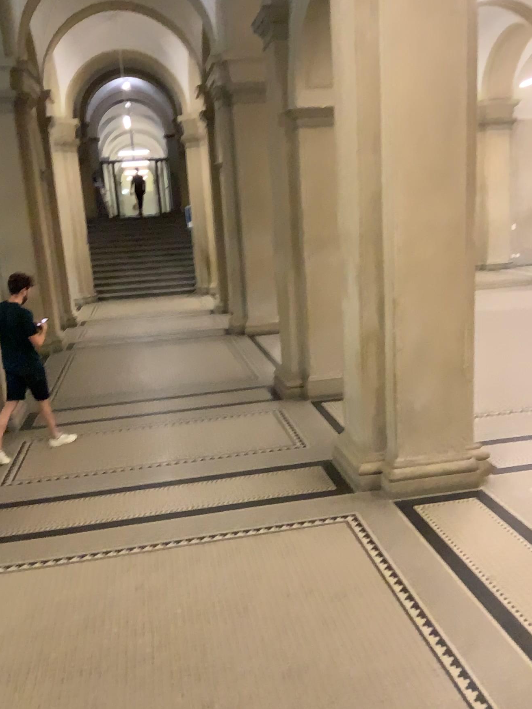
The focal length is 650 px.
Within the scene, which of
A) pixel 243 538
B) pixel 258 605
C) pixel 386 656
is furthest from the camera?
pixel 243 538

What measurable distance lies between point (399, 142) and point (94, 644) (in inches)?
145

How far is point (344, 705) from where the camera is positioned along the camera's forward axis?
115 inches

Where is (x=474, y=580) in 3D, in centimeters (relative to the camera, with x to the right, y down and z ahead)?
(123, 133, 380)

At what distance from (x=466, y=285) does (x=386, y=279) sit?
616 millimetres

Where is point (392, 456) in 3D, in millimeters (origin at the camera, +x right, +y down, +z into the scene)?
(976, 781, 4984)

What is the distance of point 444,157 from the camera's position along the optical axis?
4544 mm

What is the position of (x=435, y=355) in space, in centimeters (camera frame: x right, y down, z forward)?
(128, 1, 488)

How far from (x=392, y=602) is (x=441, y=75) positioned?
342 centimetres

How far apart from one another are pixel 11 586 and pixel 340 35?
435 cm

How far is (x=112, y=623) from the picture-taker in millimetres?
3606

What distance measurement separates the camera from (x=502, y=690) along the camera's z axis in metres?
2.96

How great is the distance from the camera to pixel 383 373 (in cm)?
485

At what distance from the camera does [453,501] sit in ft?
15.8

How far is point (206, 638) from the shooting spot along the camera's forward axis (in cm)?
343

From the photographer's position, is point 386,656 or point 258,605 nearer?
point 386,656

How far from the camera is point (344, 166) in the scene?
4.77 m

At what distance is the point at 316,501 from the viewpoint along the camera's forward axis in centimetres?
494

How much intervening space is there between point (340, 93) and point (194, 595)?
3579 millimetres

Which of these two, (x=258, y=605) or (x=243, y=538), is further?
(x=243, y=538)

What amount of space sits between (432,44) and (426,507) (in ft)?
10.6

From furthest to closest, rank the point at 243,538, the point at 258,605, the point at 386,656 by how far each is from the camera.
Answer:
the point at 243,538 → the point at 258,605 → the point at 386,656

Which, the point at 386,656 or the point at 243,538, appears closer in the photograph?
the point at 386,656
